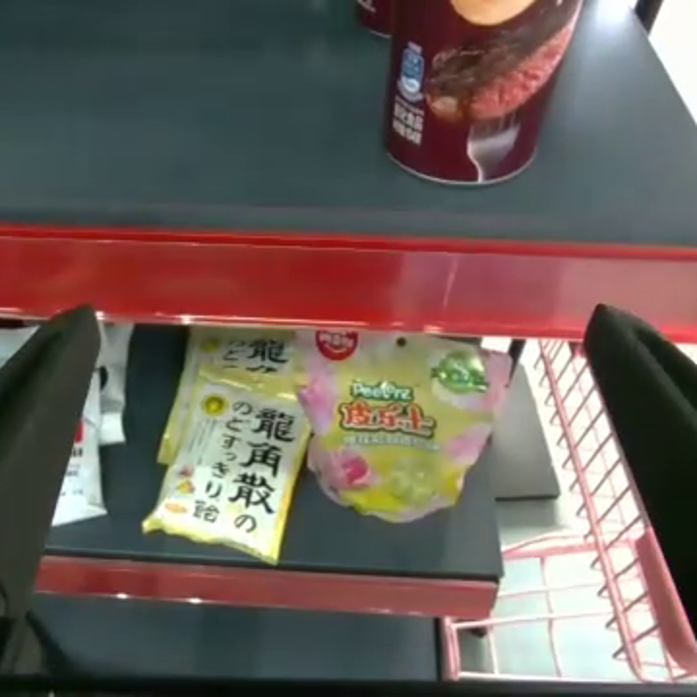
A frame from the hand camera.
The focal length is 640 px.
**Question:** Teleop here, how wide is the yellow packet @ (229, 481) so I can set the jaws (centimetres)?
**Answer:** Somewhere near 11.9 centimetres.

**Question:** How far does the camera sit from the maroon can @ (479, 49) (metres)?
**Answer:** Maybe 0.214 metres.

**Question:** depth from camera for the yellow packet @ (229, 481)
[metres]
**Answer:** I'd say 0.607 metres.

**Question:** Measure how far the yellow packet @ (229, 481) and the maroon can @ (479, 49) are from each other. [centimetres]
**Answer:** approx 46.8 centimetres

